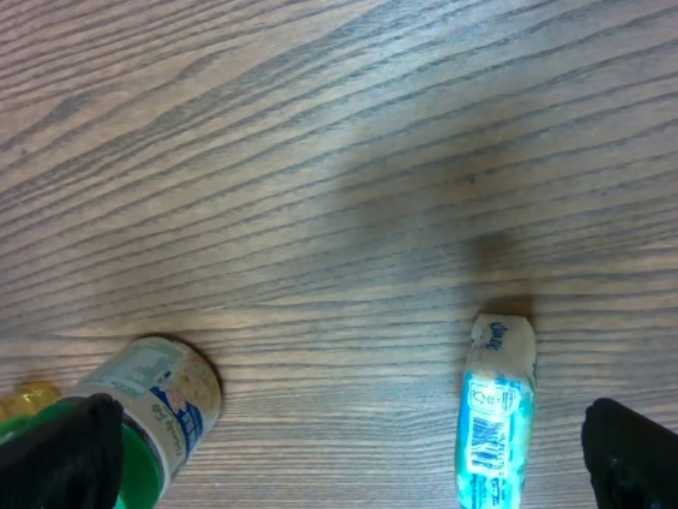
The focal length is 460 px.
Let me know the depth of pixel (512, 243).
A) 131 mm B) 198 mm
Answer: B
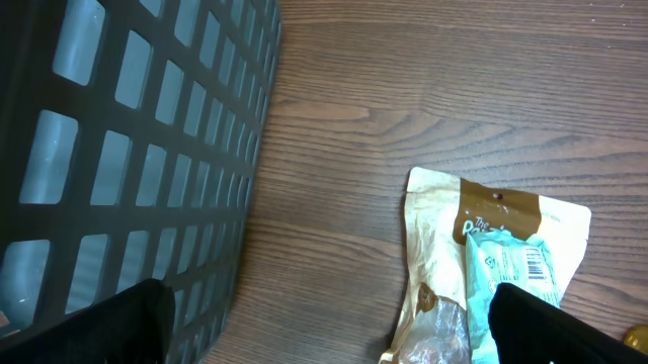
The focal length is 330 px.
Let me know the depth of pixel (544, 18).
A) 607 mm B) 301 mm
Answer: B
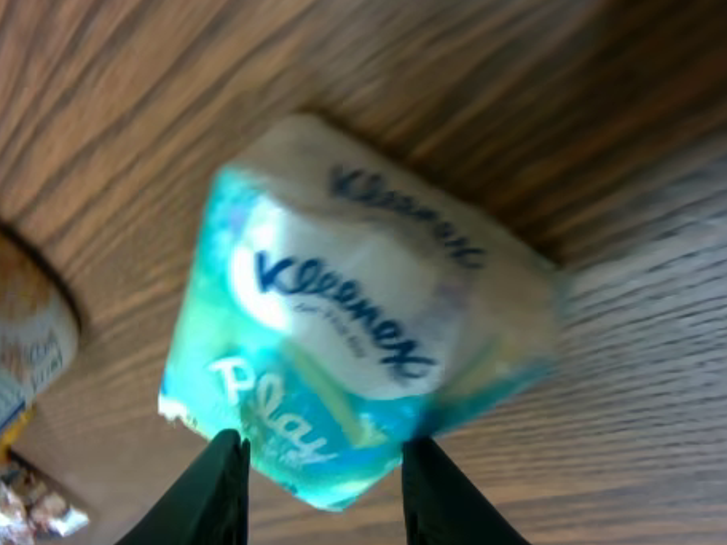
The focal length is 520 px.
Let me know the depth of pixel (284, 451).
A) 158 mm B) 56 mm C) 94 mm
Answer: C
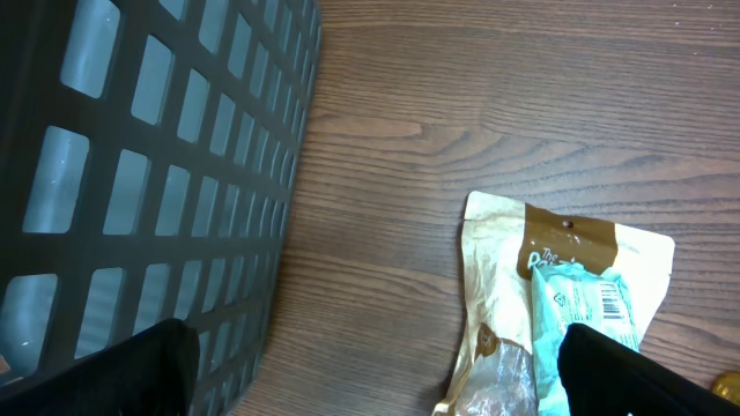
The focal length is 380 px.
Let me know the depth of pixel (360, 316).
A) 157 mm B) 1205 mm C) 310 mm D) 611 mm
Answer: C
